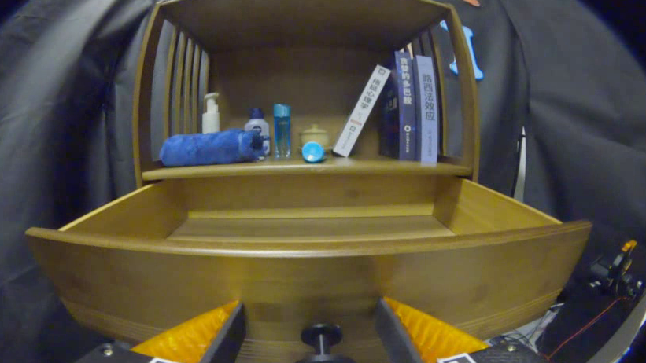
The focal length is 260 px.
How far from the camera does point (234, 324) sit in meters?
0.110

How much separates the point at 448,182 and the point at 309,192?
25.6 centimetres

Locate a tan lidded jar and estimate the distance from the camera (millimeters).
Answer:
[315, 135], 592 millimeters

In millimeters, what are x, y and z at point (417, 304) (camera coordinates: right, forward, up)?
(65, 146, -92)

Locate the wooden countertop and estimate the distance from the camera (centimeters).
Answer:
[305, 167], 35.2 centimeters

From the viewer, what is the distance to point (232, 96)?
64.7 centimetres

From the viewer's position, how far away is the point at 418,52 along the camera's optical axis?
0.526 metres

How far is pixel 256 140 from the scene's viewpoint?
17.92 inches

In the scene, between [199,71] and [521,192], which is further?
[521,192]

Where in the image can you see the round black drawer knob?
[320,356]

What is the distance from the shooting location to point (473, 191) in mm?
357

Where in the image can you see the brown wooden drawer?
(305, 276)

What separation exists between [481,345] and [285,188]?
16.30 inches

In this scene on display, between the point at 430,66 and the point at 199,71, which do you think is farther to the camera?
the point at 199,71

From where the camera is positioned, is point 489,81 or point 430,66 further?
point 489,81

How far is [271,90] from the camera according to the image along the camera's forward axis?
2.161 feet

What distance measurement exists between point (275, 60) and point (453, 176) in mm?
571

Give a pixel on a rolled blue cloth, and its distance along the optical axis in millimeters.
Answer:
(209, 148), 382 millimeters

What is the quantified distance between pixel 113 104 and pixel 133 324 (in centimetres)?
78.4

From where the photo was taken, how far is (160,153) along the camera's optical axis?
1.235 feet

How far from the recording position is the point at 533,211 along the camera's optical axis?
0.228 m

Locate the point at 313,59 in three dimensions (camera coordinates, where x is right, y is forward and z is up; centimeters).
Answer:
(-2.2, 65.8, 40.2)
